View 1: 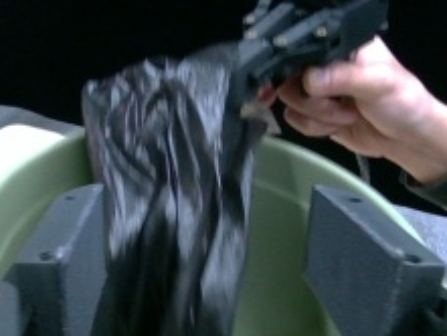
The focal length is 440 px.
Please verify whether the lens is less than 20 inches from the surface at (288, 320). Yes
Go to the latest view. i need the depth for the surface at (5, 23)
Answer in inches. It's about 56.6 inches away.
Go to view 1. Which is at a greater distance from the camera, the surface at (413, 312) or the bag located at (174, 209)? The more distant is the bag located at (174, 209).
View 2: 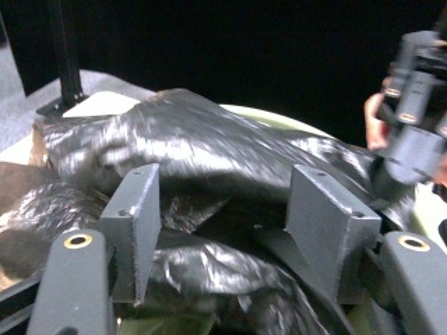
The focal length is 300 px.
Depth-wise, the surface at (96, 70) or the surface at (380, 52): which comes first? The closer one is the surface at (380, 52).
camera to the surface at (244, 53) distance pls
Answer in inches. I'd estimate 49.3 inches.
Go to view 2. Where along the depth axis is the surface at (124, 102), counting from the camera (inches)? Approximately 23.7 inches.
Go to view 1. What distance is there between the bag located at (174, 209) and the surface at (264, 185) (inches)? They're about 4.5 inches apart.
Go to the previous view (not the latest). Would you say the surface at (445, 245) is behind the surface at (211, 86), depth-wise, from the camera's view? Yes
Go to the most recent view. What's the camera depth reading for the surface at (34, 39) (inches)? Its depth is about 52.3 inches.
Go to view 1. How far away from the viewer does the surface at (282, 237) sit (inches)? Depth: 11.5 inches.
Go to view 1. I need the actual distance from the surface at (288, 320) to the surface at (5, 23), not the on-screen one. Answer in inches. It comes to 59.7 inches.
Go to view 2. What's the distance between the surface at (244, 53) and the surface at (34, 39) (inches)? 38.3 inches or so.
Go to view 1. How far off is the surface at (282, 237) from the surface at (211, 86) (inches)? About 4.6 inches.
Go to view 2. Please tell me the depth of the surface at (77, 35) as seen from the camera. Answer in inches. It's about 57.7 inches away.
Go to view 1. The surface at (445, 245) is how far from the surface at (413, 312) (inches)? Straight line: 69.2 inches.
